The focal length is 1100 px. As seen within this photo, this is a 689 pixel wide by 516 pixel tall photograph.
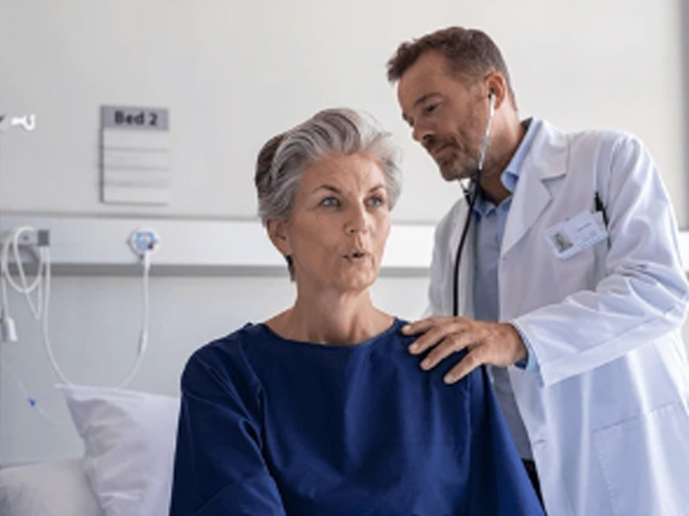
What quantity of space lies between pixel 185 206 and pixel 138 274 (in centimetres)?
21

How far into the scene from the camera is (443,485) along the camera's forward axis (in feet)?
5.05

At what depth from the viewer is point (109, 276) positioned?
8.89ft

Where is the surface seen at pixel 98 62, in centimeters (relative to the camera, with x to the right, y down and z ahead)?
(-60, -48, 270)

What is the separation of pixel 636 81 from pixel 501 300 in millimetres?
1472

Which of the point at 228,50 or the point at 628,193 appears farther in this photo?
the point at 228,50

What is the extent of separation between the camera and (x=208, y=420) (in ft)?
4.90

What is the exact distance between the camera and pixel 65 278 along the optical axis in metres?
2.68

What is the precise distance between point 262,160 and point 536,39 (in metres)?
1.68

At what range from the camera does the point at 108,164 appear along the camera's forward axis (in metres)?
2.70

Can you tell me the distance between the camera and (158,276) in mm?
2766

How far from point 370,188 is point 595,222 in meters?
0.51

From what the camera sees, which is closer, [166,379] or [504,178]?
[504,178]

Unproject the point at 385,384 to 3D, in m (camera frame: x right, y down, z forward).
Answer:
(0.06, 0.18, 1.60)

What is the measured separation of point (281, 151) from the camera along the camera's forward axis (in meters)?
1.63

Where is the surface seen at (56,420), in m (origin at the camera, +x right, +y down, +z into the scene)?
(-0.69, 0.39, 2.65)

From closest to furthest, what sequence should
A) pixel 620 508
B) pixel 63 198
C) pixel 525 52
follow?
1. pixel 620 508
2. pixel 63 198
3. pixel 525 52

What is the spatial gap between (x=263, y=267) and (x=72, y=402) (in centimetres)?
65

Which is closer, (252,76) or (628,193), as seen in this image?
(628,193)

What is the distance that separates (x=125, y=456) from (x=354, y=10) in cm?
141

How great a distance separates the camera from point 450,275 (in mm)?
2198

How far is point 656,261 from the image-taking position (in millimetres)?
1880

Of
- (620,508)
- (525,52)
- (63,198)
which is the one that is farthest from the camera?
(525,52)
